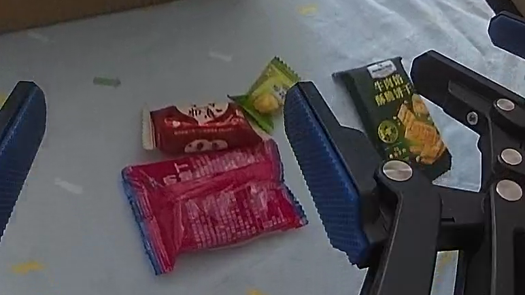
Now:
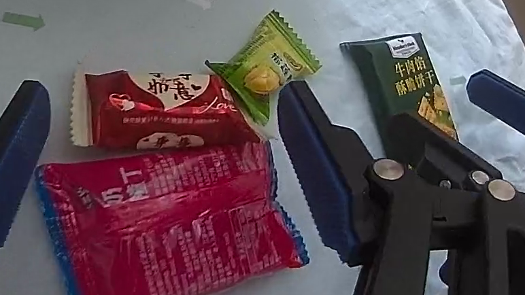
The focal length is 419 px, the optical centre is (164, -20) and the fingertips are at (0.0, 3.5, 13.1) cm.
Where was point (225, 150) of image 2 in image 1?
[242, 149]
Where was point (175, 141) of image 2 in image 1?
[208, 145]
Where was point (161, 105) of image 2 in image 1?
[197, 122]
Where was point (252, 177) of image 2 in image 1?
[262, 165]
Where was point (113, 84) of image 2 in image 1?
[167, 114]
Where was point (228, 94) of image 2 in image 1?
[241, 113]
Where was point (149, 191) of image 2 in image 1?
[194, 176]
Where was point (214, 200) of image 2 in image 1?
[235, 180]
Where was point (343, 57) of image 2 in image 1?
[335, 83]
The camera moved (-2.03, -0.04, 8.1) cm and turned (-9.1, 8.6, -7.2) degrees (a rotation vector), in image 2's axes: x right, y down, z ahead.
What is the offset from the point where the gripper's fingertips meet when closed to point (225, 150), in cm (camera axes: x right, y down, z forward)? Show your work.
Match in image 1: (242, 149)
Lens distortion: too large to triangulate
Depth ~ 12.7 cm
Right of the camera ~ 2.0 cm
Down from the camera ~ 5.5 cm
From the fingertips = (right, down, depth) - fingertips = (2.0, 5.5, 12.7) - (0.0, 3.5, 13.1) = (2.0, 2.0, -0.4) cm
If I closed now, would that point be between the fingertips? no
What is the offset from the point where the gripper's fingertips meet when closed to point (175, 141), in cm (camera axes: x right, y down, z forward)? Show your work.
Match in image 1: (208, 145)
Lens distortion: too large to triangulate
Depth ~ 12.4 cm
Right of the camera ~ 0.4 cm
Down from the camera ~ 5.0 cm
From the fingertips = (right, down, depth) - fingertips = (0.4, 5.0, 12.4) - (0.0, 3.5, 13.1) = (0.4, 1.5, -0.7) cm
If I closed now, would that point be between the fingertips? maybe
